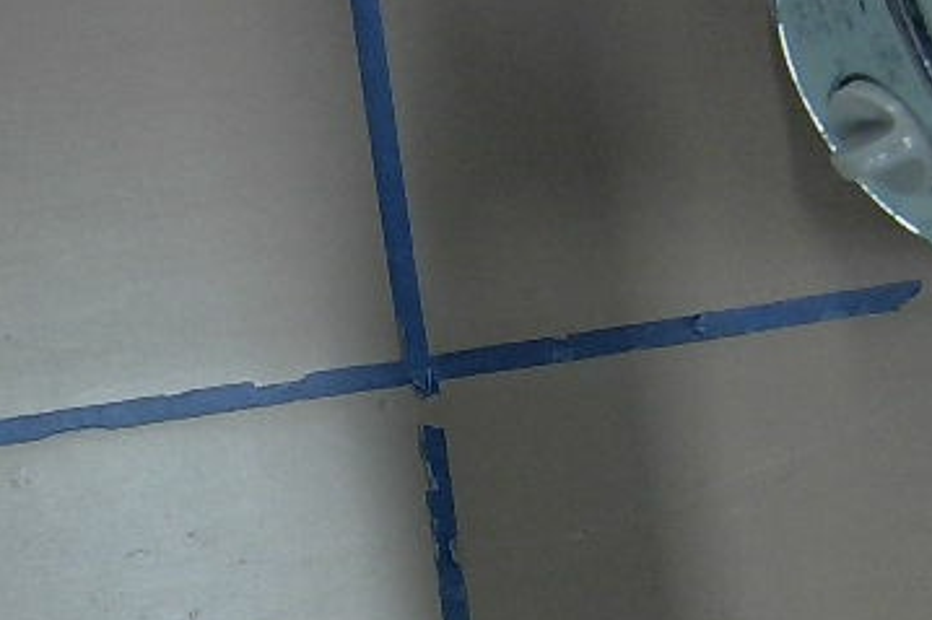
Estimate the knob's real width, not how big it looks in the image. Answer: 0.026 m
Sanity check: how long is the knob really? Answer: 0.039 m
